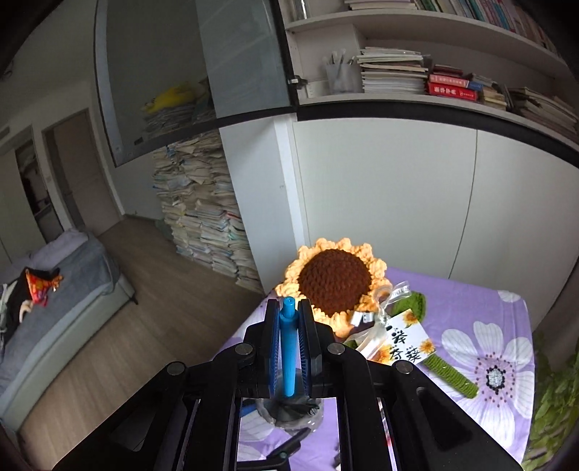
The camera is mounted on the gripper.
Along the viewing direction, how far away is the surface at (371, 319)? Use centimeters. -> 31.8 cm
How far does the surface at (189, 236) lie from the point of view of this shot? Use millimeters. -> 1395 mm
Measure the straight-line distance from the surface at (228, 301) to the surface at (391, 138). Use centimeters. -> 107.0 cm
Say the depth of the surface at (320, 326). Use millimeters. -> 95 mm
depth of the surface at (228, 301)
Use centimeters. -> 116.4 cm
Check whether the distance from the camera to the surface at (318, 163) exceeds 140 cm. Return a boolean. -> false
